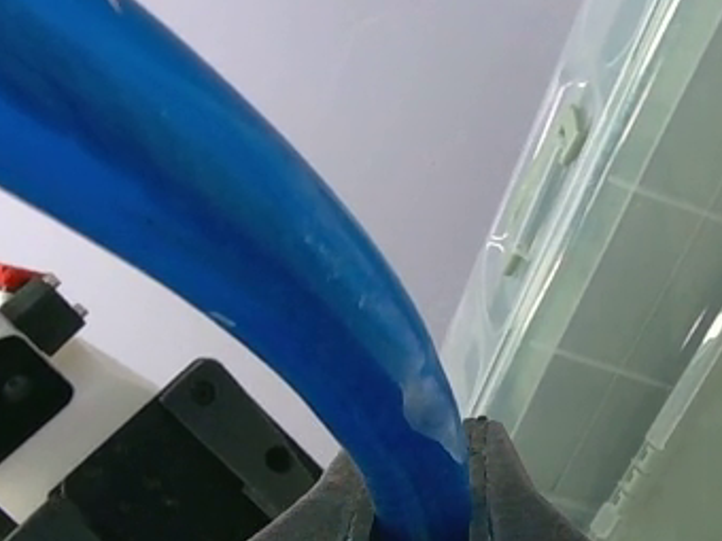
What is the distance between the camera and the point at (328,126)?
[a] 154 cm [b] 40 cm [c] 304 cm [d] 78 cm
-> d
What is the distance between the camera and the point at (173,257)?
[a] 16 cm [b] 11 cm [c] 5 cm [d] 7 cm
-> d
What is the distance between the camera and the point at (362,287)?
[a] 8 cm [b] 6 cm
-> a
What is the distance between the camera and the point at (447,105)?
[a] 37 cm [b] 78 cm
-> b
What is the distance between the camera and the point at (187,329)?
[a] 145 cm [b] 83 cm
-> b
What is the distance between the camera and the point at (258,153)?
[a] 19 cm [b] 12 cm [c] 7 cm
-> c
